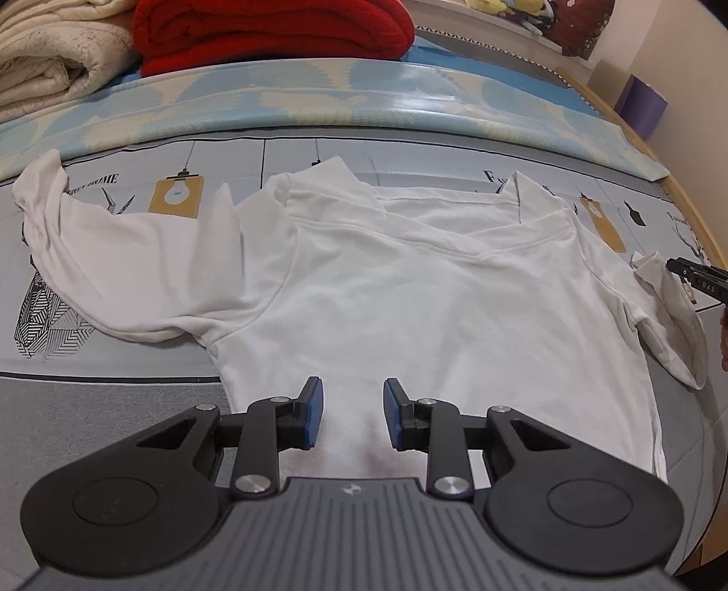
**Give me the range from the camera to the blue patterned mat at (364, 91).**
50.6 centimetres

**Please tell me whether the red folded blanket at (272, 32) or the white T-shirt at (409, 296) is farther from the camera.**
the red folded blanket

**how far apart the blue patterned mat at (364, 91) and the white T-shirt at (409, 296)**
41.5 centimetres

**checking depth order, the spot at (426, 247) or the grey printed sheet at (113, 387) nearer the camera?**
the grey printed sheet at (113, 387)

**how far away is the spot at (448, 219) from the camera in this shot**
37.6 centimetres

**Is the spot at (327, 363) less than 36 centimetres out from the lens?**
yes

